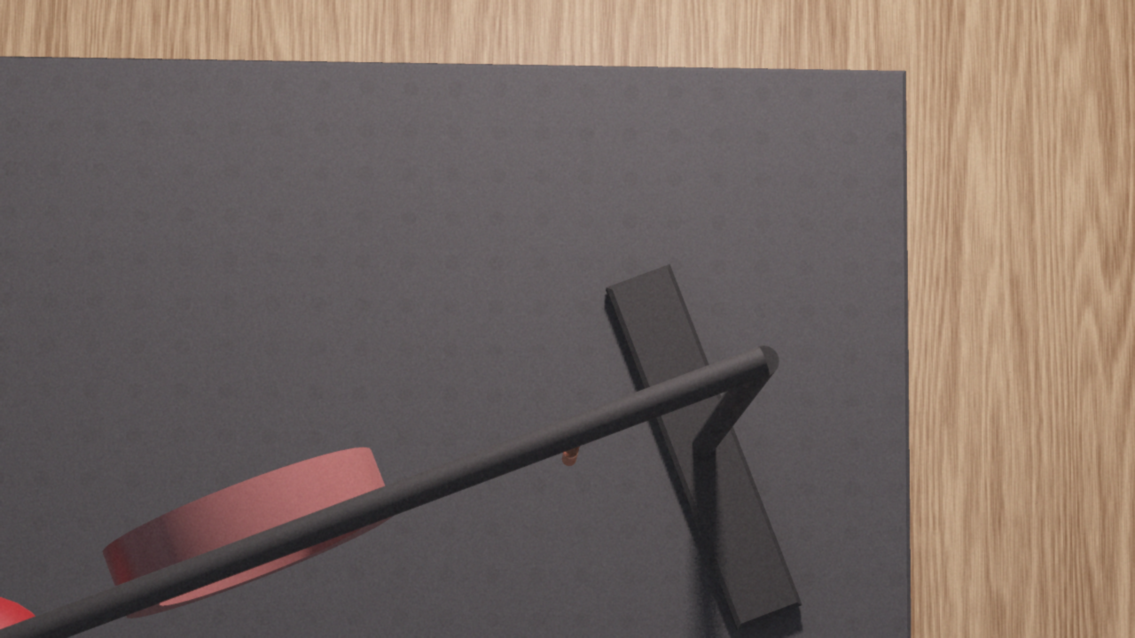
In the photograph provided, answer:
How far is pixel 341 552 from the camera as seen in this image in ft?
3.761

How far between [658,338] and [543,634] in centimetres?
13.9

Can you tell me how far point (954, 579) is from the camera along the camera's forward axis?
5.798 ft

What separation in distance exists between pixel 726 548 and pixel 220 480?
22.3 cm

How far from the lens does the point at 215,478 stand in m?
1.150

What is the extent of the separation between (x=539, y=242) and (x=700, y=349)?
8.7 centimetres

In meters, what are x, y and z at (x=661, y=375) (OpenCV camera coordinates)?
(0.041, 0.025, 1.149)

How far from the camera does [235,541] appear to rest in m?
0.864

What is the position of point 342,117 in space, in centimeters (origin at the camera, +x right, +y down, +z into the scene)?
(-10.1, -9.0, 117.5)

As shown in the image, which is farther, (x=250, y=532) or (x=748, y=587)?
(x=748, y=587)

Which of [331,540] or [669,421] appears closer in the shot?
[331,540]

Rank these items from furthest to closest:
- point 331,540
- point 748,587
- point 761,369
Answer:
point 748,587, point 331,540, point 761,369

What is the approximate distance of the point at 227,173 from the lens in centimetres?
117.0

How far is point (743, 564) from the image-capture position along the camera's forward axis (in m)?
1.137

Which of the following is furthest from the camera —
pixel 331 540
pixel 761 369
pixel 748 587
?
pixel 748 587

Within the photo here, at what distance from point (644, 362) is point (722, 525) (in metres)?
0.079

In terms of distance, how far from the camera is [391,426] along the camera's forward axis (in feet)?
3.789

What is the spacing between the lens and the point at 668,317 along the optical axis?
1.153m

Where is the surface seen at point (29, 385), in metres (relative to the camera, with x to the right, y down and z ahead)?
(-0.236, 0.029, 1.154)

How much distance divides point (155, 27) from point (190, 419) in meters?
0.713

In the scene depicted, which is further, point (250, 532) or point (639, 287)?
point (639, 287)

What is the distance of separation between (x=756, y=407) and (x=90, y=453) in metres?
0.293

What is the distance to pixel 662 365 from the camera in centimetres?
115.0
